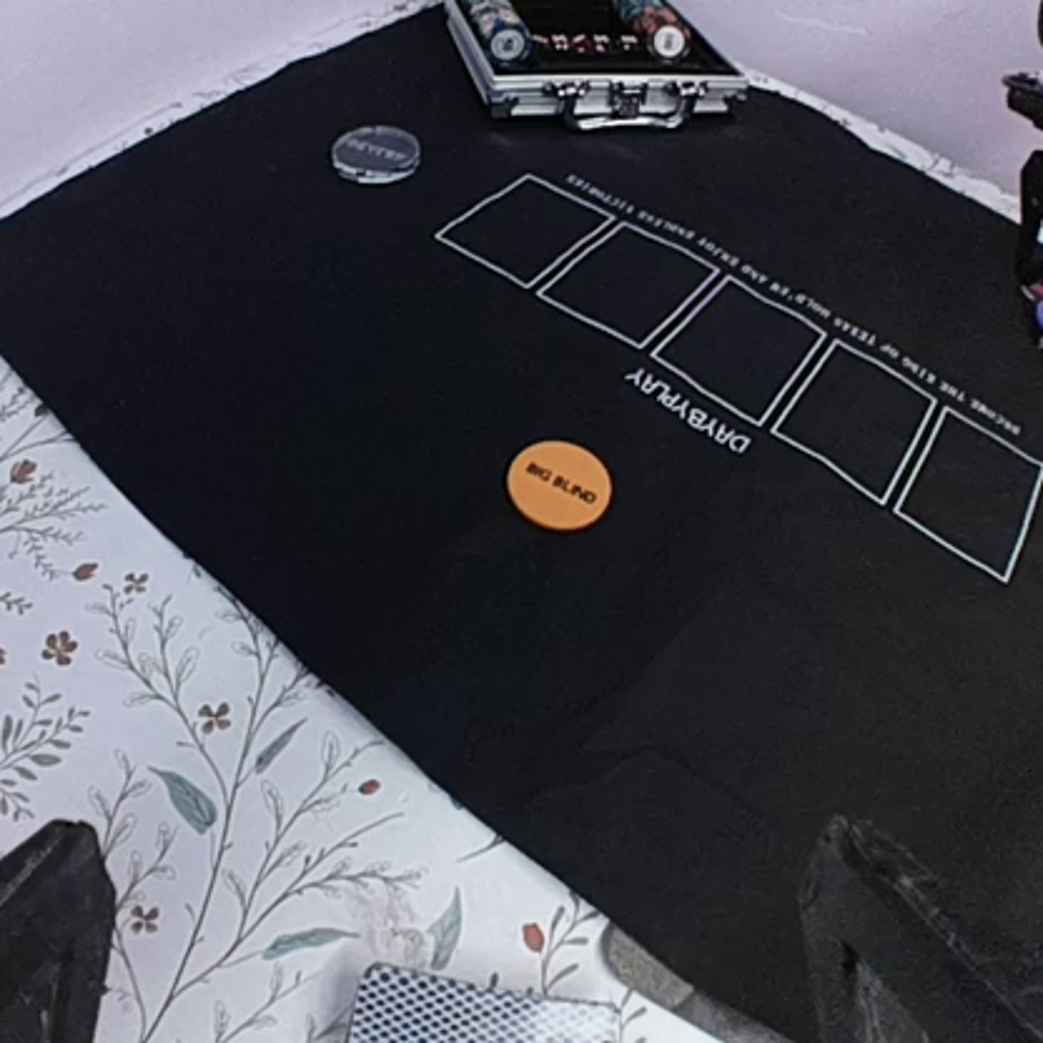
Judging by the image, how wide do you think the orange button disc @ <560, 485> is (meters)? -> 0.048m
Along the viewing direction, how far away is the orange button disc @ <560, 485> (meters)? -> 0.394m
